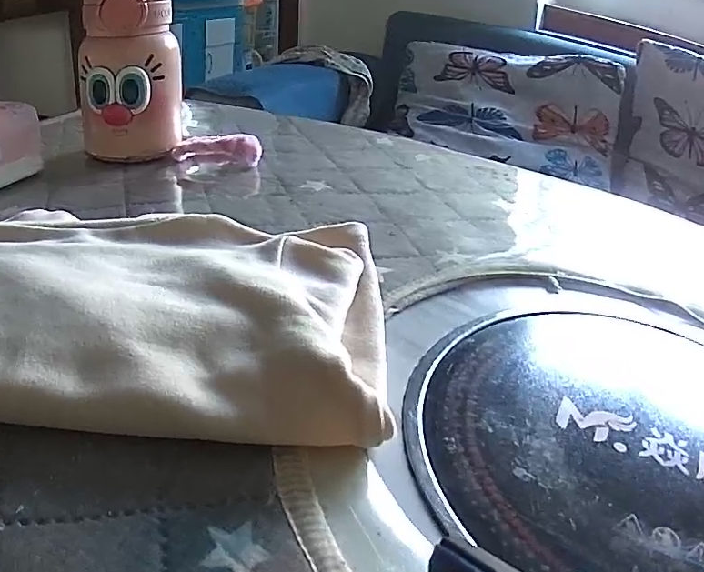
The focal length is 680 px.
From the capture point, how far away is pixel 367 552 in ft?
0.624

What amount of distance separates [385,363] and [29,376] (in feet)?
0.478

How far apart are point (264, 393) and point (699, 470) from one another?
184 mm

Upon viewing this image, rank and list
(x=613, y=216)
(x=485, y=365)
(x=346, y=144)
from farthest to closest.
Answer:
(x=346, y=144) → (x=613, y=216) → (x=485, y=365)

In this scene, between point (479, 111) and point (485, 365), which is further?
point (479, 111)

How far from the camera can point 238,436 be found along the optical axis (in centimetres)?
21.9

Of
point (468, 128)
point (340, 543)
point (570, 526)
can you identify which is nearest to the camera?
point (340, 543)

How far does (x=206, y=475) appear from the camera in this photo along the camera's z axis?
212 mm

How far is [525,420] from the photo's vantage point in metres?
0.266

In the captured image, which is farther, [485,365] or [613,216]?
[613,216]

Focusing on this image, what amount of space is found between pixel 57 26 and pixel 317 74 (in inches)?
63.44

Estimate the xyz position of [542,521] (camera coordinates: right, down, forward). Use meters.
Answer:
(0.068, 0.078, 0.215)

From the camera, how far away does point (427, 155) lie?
1.948ft

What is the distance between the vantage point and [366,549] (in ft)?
0.627

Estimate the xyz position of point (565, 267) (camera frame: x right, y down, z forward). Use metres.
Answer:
(0.135, -0.014, 0.408)

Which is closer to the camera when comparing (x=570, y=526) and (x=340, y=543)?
(x=340, y=543)

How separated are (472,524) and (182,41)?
11.218ft

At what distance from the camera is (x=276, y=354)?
0.780 ft

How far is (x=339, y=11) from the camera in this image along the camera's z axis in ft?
6.880

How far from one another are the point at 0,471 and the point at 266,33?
4160 millimetres

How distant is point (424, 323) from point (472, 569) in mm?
216

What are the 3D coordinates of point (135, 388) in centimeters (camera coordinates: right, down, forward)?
(-7.3, 3.5, 21.9)

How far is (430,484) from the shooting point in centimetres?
22.6
